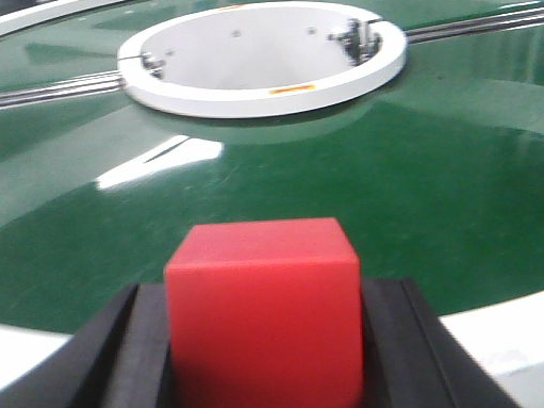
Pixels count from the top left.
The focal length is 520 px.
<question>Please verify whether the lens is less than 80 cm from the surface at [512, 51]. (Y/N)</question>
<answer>N.</answer>
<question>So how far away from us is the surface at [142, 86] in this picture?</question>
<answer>The surface at [142, 86] sits about 91.3 cm away.</answer>
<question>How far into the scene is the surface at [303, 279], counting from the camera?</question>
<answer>9.7 cm, roughly.</answer>
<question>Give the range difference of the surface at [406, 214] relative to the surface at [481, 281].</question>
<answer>The gap is 9.8 cm.</answer>
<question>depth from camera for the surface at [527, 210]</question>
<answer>Maybe 58.3 cm.</answer>
